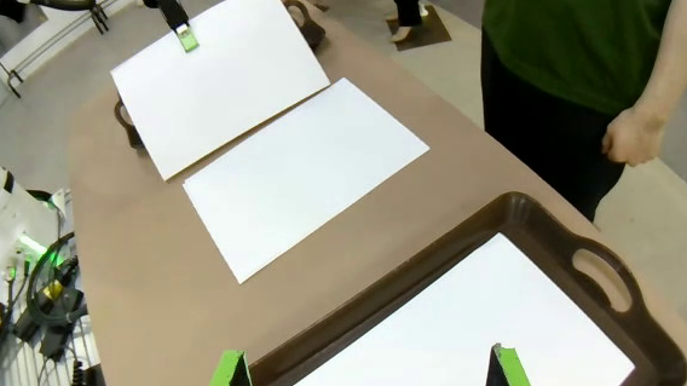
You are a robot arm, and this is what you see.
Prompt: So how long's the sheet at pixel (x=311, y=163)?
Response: approximately 11.6 inches

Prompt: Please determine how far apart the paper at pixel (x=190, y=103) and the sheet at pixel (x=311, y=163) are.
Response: approximately 8.9 inches

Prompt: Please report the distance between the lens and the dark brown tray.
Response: approximately 18.4 inches

